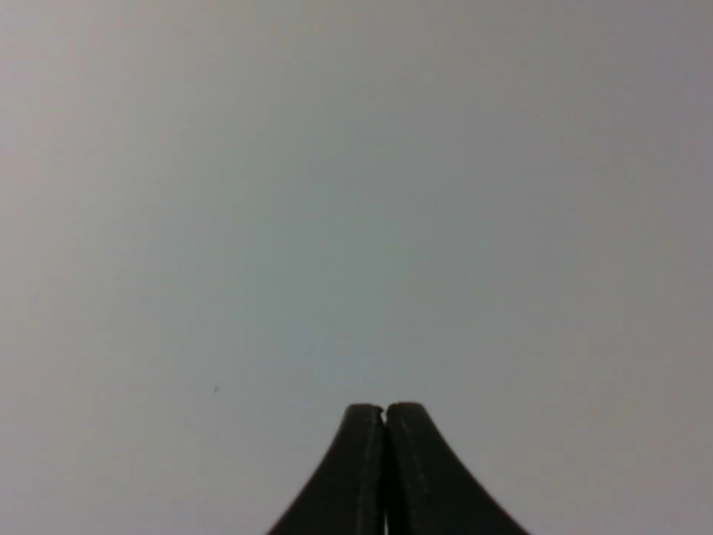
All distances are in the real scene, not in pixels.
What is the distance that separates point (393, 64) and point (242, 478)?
24.6 centimetres

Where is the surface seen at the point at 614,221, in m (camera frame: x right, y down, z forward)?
(0.142, -0.025, 0.370)

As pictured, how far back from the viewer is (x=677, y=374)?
0.363 metres

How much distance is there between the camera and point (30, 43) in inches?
15.52

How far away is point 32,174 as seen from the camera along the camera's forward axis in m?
0.388

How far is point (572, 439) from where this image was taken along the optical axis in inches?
14.28

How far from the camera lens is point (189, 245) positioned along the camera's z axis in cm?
38.1

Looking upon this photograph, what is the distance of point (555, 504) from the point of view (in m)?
0.361

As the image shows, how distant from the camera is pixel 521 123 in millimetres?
376

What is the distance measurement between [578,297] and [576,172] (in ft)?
0.228

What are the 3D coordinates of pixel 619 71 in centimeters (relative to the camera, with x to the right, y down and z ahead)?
(14.6, -10.9, 37.6)

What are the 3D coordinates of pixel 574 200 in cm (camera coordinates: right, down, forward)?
(12.0, -3.7, 37.2)

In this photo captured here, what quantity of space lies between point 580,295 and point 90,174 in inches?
11.10

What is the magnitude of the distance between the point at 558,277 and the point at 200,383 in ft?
0.678

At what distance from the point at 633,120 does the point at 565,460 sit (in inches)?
7.48

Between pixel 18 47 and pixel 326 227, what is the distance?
20.7 centimetres

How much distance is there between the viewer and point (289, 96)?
384 mm

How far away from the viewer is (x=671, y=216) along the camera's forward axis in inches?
14.52
